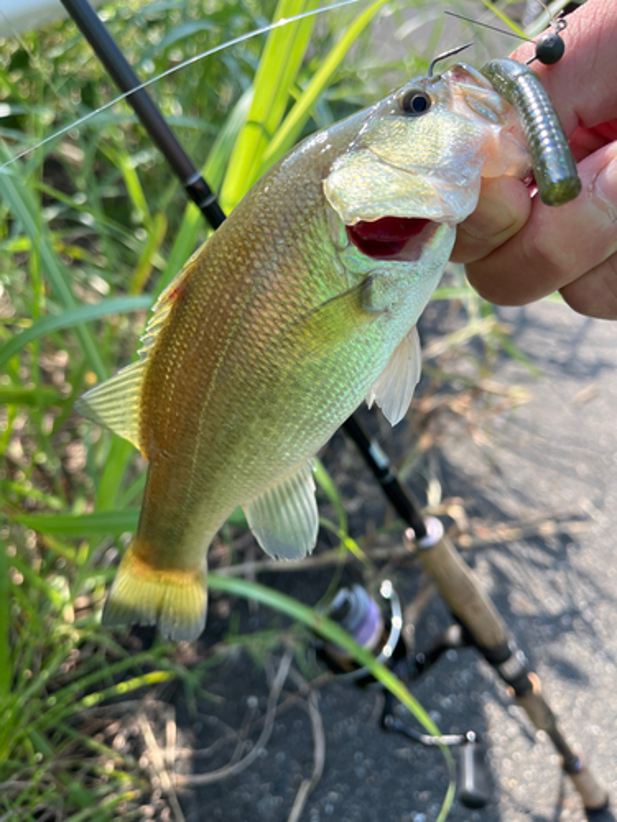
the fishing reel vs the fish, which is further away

the fishing reel

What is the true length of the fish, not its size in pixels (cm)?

approx. 18.6 centimeters

